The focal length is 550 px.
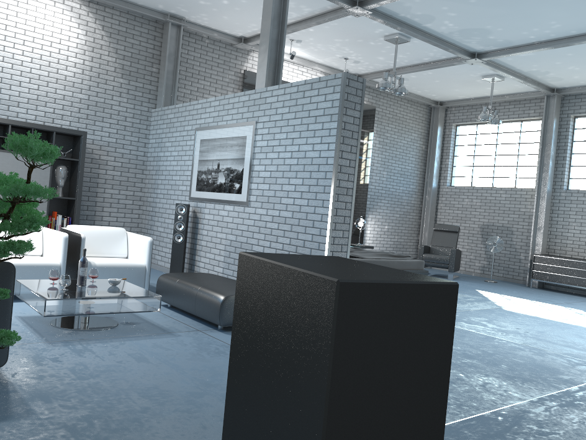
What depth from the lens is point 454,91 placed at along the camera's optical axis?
12.0m

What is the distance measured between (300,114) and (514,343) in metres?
3.19

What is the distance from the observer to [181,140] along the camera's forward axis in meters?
8.05

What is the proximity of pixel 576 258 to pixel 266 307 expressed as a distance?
37.2 feet

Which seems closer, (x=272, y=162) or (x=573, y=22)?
(x=272, y=162)

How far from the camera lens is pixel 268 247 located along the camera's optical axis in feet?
20.4

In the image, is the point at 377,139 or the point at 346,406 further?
the point at 377,139

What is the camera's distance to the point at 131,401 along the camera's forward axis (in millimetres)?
2982

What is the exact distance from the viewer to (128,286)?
484 cm

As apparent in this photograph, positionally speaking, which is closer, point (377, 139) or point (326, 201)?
point (326, 201)

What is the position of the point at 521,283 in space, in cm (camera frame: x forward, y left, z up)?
(1148, -479, -134)

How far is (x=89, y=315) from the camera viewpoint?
4.62 metres

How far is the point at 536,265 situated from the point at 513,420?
8292 mm

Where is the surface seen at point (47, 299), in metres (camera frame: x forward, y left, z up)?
(3.99, 1.76, -0.57)

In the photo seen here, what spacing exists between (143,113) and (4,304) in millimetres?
6136

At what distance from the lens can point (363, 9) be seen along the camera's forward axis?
24.1ft

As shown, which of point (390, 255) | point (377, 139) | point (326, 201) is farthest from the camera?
point (377, 139)

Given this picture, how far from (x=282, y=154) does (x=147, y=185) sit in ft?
11.7

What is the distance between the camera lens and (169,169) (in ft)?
27.2

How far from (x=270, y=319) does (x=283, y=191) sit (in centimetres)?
544

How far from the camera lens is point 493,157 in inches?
488

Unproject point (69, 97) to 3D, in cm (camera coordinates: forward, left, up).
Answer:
(814, 328, 179)

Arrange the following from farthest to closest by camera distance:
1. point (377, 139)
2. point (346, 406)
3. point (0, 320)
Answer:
point (377, 139) > point (0, 320) > point (346, 406)
